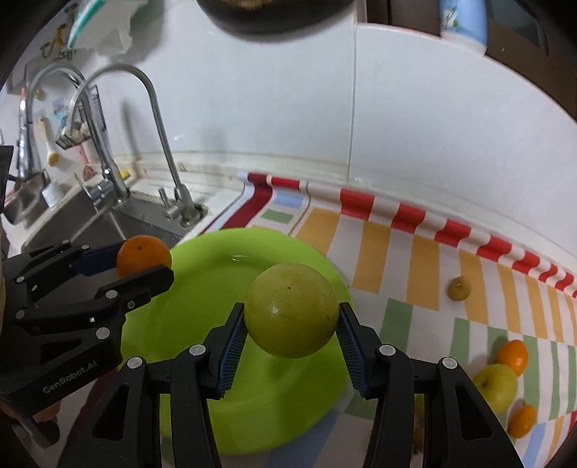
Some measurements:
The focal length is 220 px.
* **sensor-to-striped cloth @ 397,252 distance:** 24 cm.
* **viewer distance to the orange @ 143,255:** 12 cm.
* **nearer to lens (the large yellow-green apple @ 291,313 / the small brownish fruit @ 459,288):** The large yellow-green apple.
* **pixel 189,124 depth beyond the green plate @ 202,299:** 11 cm.
